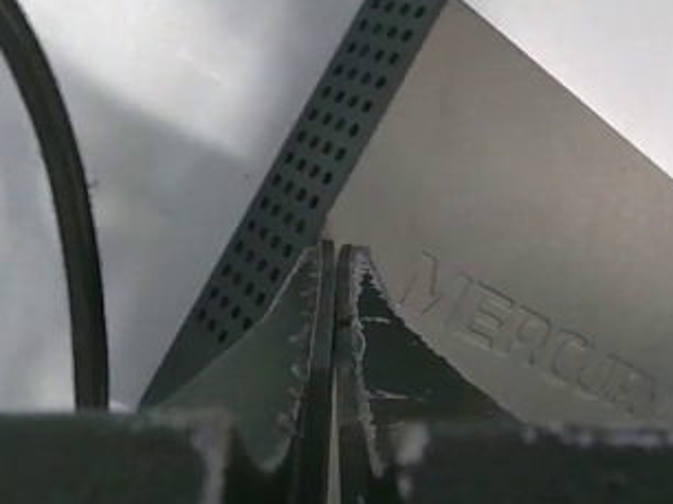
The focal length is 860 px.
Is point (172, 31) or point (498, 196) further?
point (498, 196)

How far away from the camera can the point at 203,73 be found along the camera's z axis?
6.19 inches

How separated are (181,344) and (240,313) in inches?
0.71

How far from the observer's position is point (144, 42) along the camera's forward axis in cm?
14.9

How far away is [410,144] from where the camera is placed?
15.7 centimetres

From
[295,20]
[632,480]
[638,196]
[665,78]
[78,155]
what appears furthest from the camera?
[665,78]

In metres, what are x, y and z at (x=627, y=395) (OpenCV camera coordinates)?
(0.074, 0.036, 0.222)

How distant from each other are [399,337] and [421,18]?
0.073 metres

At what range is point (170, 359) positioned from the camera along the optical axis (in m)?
0.170

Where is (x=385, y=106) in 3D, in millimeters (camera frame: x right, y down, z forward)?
(9, -26, 151)

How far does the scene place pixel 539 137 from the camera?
174 mm

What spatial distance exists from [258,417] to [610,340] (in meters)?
0.150

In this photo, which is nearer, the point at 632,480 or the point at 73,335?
the point at 632,480

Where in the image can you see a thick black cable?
[51,159]

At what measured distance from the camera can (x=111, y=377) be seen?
0.551 ft

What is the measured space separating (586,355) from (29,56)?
143 mm

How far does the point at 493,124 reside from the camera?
16.6 centimetres

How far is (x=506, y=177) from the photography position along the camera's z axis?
0.568 feet
